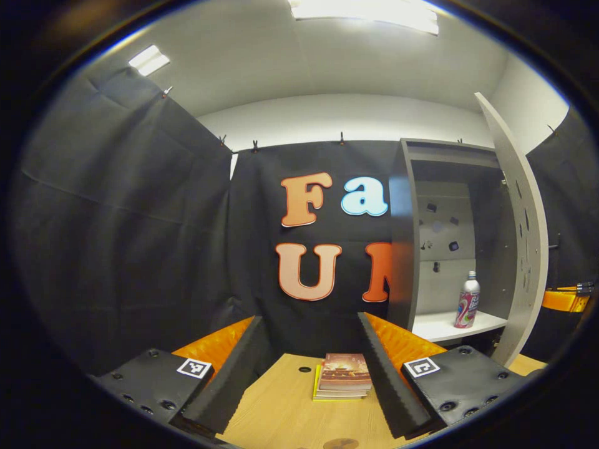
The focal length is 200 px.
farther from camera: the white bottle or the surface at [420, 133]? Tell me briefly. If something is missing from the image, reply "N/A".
My answer is the surface at [420, 133].
